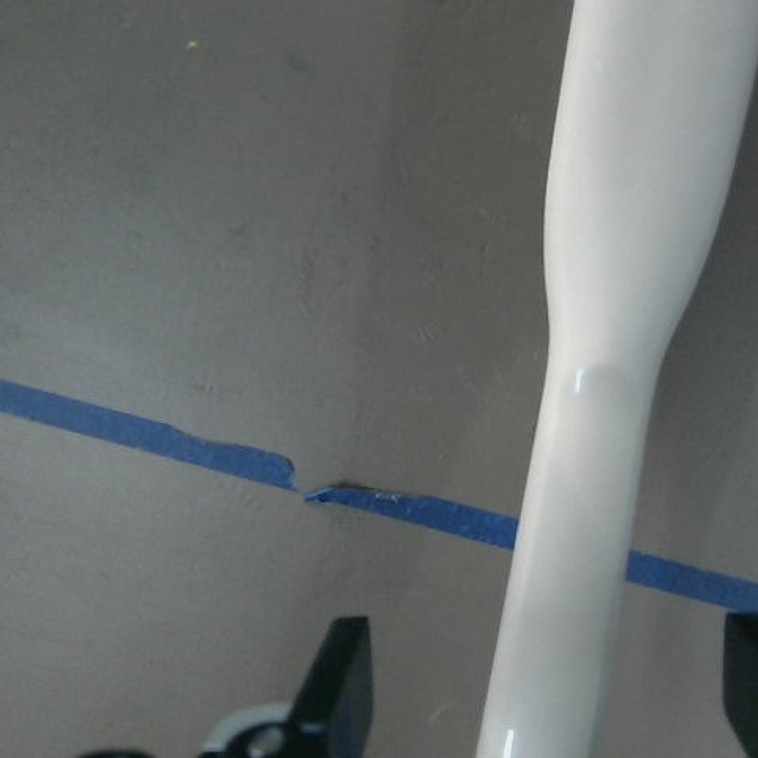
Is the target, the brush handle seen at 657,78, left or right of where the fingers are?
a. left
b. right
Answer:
b. right
